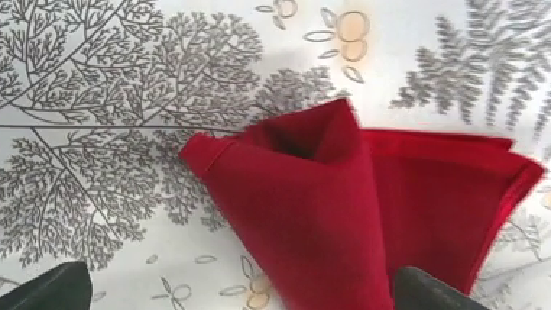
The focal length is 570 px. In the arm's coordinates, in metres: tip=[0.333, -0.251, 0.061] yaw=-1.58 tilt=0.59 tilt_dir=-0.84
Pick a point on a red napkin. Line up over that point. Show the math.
Red napkin: at (334, 204)
Where the gripper would land: (181, 210)
Gap right in the image ≈ 0.032 m
Gap up in the image ≈ 0.012 m
Image right, in the arm's axes = (cos(yaw), sin(yaw)) = (cos(-1.58), sin(-1.58)) = (-0.009, -1.000)
Image up, in the arm's axes = (-sin(yaw), cos(yaw)) = (1.000, -0.009)
Move = gap right × image right + gap up × image up = 0.032 × (-0.009, -1.000) + 0.012 × (1.000, -0.009) = (0.012, -0.032) m
Goal = tip + move = (0.333, -0.251) + (0.012, -0.032) = (0.345, -0.283) m
Length of the move = √(0.012² + (-0.032)²) = 0.034 m
Lined up already (within 0.02 m)? 0.034 ≥ 0.02, so no
